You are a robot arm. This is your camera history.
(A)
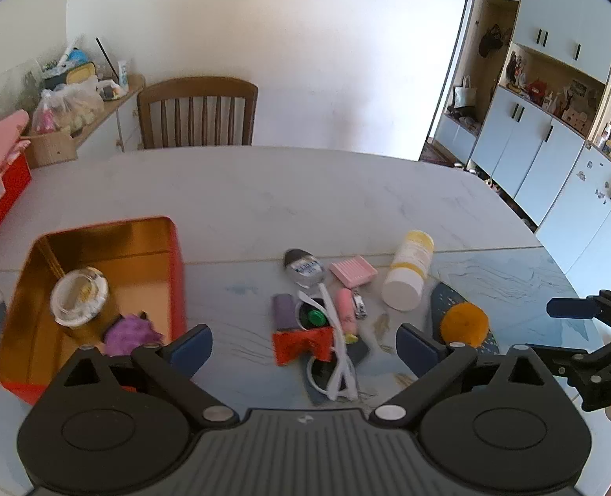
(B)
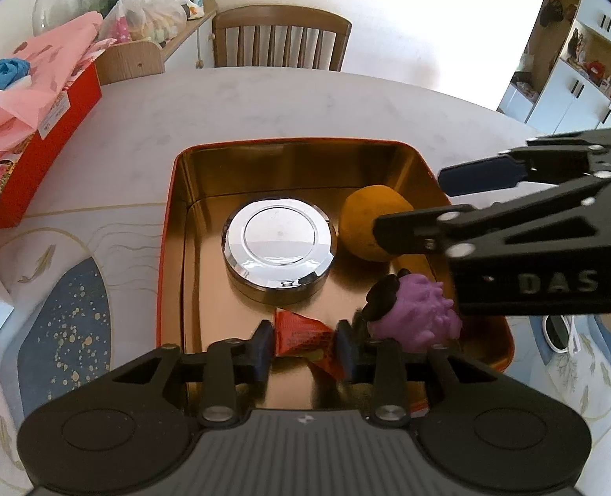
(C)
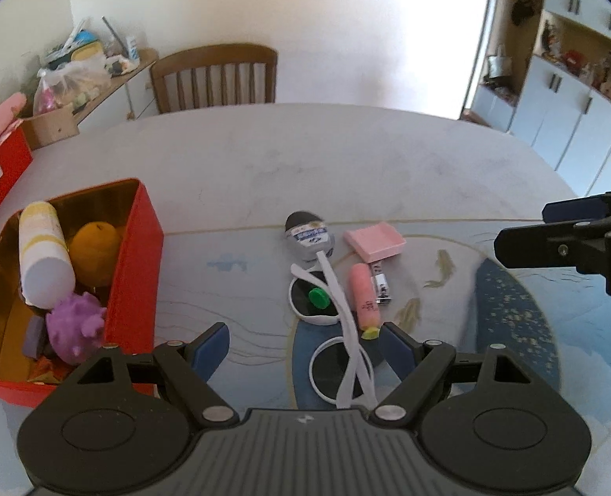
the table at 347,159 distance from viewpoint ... 354 millimeters.
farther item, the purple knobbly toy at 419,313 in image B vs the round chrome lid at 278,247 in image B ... The round chrome lid.
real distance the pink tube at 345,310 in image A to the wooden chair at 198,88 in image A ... 986 millimeters.
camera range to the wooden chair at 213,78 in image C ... 897 millimeters.
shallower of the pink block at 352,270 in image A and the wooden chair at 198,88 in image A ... The pink block.
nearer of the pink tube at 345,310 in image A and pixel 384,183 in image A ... The pink tube at 345,310 in image A.
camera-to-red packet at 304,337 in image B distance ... 145 millimeters.
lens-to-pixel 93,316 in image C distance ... 151 millimeters.
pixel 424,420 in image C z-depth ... 52 millimeters.
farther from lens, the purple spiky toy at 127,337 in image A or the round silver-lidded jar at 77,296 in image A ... The round silver-lidded jar.
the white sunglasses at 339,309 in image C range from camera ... 198 millimeters.
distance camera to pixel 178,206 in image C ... 288 millimeters.
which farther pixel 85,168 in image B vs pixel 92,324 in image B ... Pixel 85,168 in image B.
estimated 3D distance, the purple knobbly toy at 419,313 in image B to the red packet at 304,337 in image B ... 62 millimeters.
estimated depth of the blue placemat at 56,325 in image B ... 158 millimeters.
